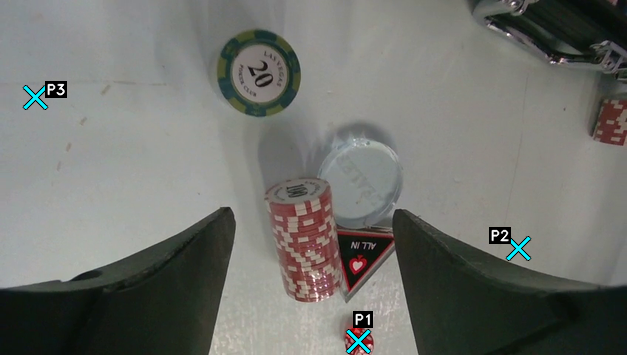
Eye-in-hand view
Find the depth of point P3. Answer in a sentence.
Looking through the camera, point P3 is about 150 millimetres away.
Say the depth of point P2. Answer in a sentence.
The picture puts point P2 at a depth of 312 millimetres.
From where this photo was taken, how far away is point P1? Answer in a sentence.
The camera's distance to point P1 comes out to 260 millimetres.
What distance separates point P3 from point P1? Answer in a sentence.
The vector from point P3 to point P1 has a length of 265 millimetres.
